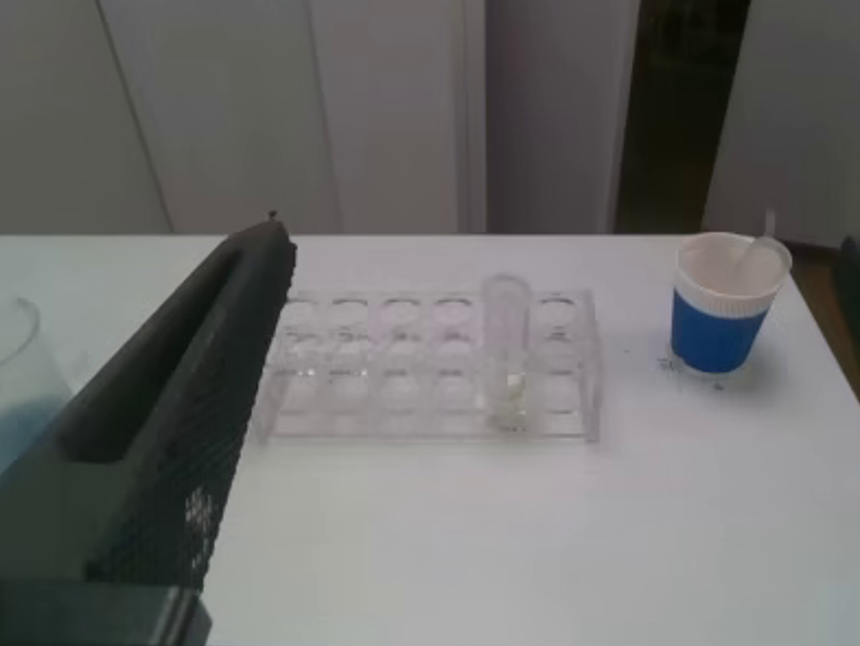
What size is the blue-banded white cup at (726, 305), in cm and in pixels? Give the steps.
Real size ≈ 10.3 cm
Edges: (716, 374), (737, 235)
Size in the image = sqrt((737 - 716)^2 + (374 - 235)^2) = 141 px
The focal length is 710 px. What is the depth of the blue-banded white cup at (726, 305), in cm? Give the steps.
Distance = focal length * real size / size in the image = 710 * 10.3 / 141 = 51.9 cm
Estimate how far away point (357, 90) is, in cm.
128.7
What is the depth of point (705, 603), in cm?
40.3
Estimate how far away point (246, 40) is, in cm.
134.2
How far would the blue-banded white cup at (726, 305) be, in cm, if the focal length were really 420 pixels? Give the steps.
Distance = focal length * real size / size in the image = 420 * 10.3 / 141 = 30.7 cm
